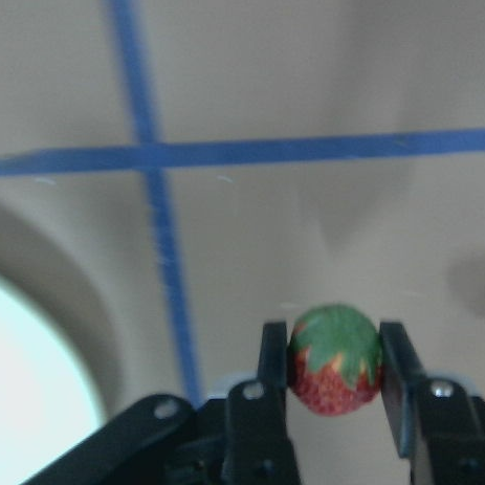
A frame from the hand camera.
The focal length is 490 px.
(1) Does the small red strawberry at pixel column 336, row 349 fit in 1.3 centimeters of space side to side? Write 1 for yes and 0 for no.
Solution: 0
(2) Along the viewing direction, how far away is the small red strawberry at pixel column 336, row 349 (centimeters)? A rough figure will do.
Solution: 14 centimeters
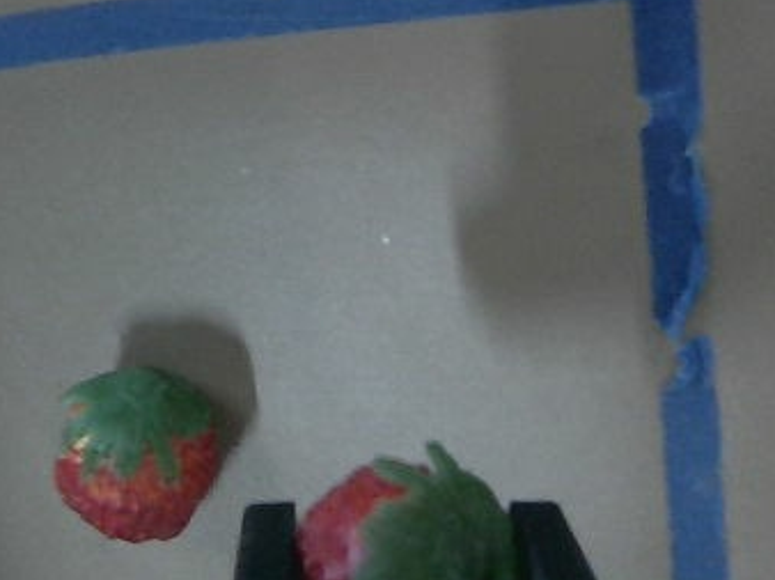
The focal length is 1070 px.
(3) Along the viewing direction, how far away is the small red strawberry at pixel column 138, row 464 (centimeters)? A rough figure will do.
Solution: 20 centimeters
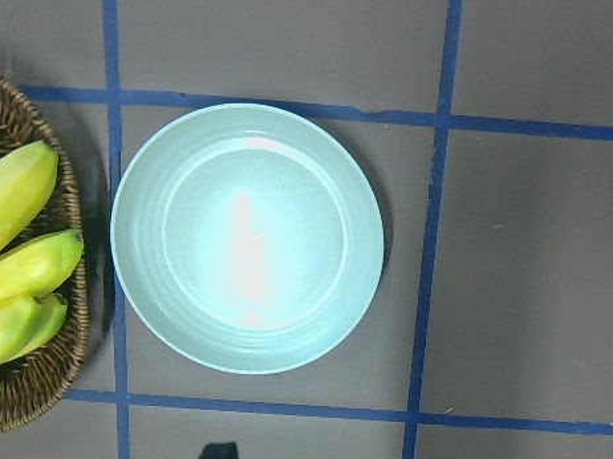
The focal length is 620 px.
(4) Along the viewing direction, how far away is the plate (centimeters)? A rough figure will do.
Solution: 46 centimeters
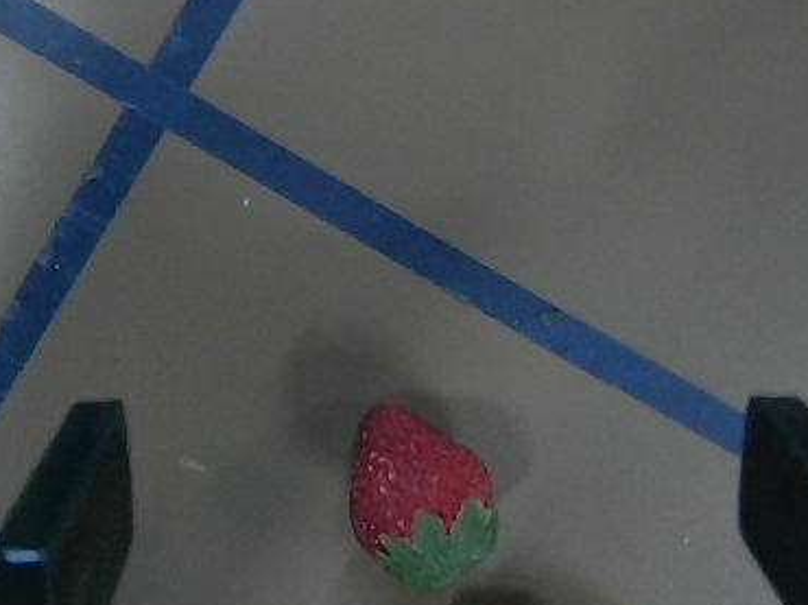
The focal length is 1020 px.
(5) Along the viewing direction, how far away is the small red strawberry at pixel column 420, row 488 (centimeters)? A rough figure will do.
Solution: 22 centimeters
